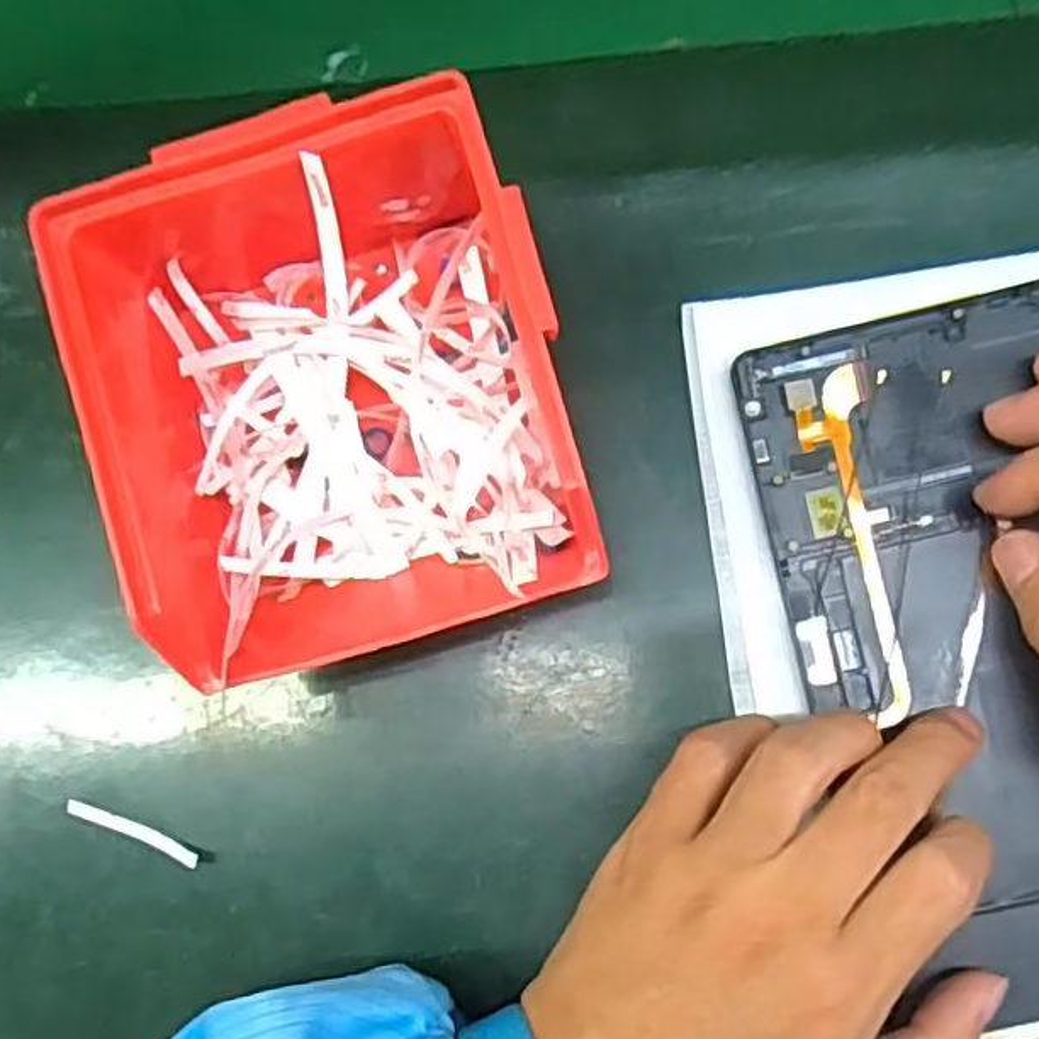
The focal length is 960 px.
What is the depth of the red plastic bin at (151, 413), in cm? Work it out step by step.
Endpoints: (244, 119), (386, 649)
True size ≈ 15.6 cm
Size in the image = √((386 − 244)² + (649 − 119)²) = 549 px
Depth = focal length × true size ÷ size in the image = 960 × 15.6 ÷ 549 = 27.3 cm
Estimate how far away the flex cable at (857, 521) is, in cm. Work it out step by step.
Endpoints: (827, 375), (885, 727)
True size ≈ 10.8 cm
Size in the image = √((885 − 827)² + (727 − 375)²) = 357 px
Depth = focal length × true size ÷ size in the image = 960 × 10.8 ÷ 357 = 29.0 cm
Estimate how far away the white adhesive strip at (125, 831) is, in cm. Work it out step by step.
Endpoints: (66, 801), (200, 861)
True size ≈ 4.6 cm
Size in the image = √((200 − 66)² + (861 − 801)²) = 147 px
Depth = focal length × true size ÷ size in the image = 960 × 4.6 ÷ 147 = 30.0 cm
